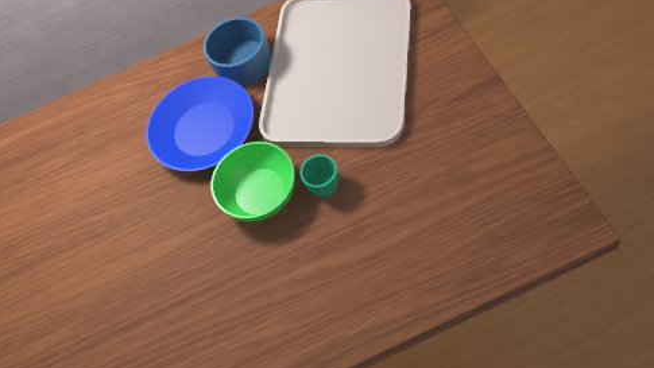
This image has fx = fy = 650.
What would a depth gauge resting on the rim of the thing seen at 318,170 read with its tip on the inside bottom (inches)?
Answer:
roughly 1.2 in
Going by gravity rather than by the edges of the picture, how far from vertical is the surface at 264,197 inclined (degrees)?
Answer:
roughly 90 degrees
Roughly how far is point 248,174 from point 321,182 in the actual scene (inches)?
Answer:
roughly 4.1 in
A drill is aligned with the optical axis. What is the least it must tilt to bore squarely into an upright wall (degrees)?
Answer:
roughly 61 degrees
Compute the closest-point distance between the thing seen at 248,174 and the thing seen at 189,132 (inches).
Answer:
roughly 0.3 in
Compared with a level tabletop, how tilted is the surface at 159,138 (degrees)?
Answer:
roughly 33 degrees
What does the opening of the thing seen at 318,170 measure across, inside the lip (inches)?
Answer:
roughly 1.6 in
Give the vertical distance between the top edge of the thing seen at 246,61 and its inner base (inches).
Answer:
roughly 1.9 in
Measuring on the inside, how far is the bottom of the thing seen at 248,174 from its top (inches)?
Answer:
roughly 1.4 in
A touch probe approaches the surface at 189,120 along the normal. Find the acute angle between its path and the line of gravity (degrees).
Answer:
roughly 1 degree
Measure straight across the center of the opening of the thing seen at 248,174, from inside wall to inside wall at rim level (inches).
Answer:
roughly 4.1 in
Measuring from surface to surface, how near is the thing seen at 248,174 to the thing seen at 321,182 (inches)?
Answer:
roughly 0.3 in
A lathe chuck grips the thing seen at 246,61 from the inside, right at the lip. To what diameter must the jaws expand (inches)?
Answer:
roughly 3.3 in
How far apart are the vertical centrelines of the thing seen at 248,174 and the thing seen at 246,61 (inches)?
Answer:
roughly 8.9 in
